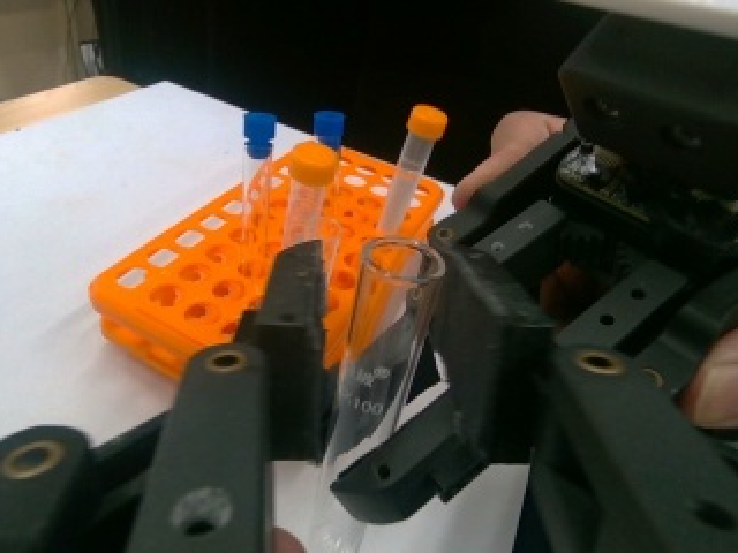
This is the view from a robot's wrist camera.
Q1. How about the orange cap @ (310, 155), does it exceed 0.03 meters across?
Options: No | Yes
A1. No

